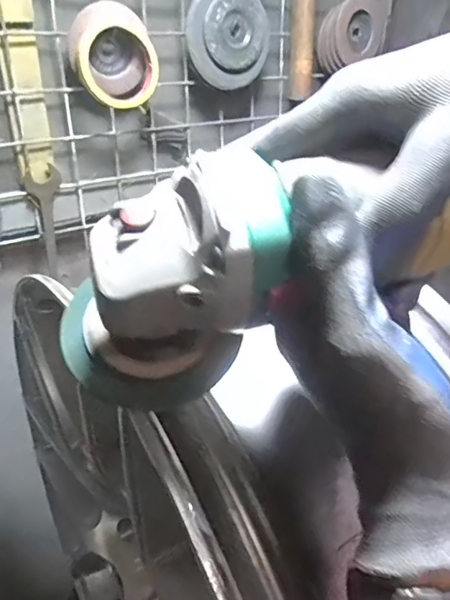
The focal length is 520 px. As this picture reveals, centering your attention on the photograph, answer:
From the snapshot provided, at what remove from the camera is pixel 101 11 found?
1.770 ft

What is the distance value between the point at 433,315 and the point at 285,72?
48.5 cm

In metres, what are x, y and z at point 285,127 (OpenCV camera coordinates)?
(0.027, -0.079, 0.237)

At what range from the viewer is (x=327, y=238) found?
200mm

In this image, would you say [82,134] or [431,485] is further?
[82,134]

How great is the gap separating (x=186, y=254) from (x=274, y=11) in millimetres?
582

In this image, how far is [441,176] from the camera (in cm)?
20.2

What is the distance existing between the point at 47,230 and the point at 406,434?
516 mm

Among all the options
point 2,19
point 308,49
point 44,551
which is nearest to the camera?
point 2,19

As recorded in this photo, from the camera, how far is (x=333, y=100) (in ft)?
0.74

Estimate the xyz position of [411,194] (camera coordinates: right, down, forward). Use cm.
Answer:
(7.3, -4.2, 20.4)

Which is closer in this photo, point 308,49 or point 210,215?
point 210,215

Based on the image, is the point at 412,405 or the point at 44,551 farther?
the point at 44,551

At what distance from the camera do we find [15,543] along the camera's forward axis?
78.5cm

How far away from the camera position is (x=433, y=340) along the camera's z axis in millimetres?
359

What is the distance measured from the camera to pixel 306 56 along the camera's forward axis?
68.1 centimetres

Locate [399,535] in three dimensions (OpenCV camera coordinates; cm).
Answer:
(6.7, 9.1, 20.0)

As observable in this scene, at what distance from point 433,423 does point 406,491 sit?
2.9 cm

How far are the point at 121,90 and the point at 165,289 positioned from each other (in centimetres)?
44.4

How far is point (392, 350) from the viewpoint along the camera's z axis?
0.20 meters

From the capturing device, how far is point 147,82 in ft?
1.93

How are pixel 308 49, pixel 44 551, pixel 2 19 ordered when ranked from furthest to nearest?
pixel 44 551, pixel 308 49, pixel 2 19

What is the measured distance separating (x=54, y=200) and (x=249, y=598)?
0.49 meters
